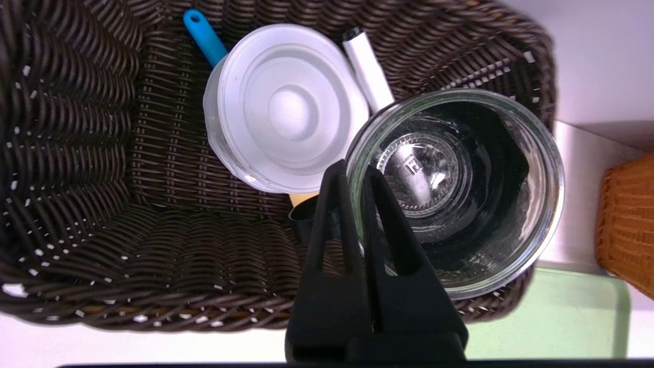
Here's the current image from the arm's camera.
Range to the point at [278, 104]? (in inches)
8.7 in

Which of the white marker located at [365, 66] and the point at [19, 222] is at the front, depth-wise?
the point at [19, 222]

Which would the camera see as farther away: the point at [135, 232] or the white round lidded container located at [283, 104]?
the white round lidded container located at [283, 104]

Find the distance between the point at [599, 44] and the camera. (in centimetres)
23.2 cm

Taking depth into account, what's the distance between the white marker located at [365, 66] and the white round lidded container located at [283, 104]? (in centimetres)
6.3 cm

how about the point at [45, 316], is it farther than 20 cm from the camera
no

